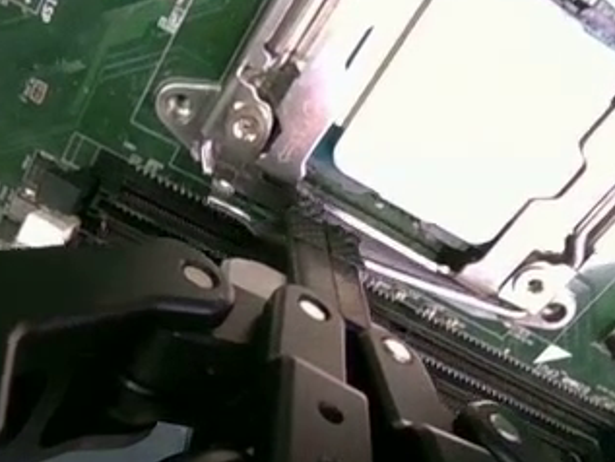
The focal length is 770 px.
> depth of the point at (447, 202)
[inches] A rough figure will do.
Approximately 6 inches.
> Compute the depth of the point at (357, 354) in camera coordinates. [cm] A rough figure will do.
Roughly 12 centimetres from the viewpoint.
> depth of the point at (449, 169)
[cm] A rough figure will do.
The camera is 15 centimetres from the point at (449, 169).
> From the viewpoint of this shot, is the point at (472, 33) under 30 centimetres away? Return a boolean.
true
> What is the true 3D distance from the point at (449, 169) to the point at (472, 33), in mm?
Roughly 25 millimetres in a straight line.
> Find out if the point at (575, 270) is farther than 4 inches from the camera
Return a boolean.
true
